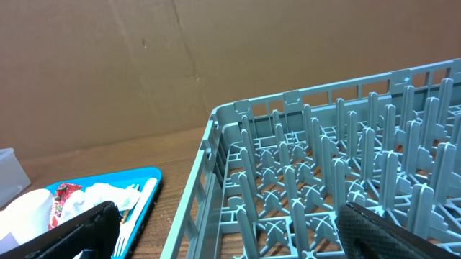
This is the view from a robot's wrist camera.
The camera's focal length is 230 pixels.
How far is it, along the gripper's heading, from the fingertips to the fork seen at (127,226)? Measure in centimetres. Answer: 18.4 cm
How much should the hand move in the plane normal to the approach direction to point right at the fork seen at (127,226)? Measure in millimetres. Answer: 154 mm to the left / 210 mm down
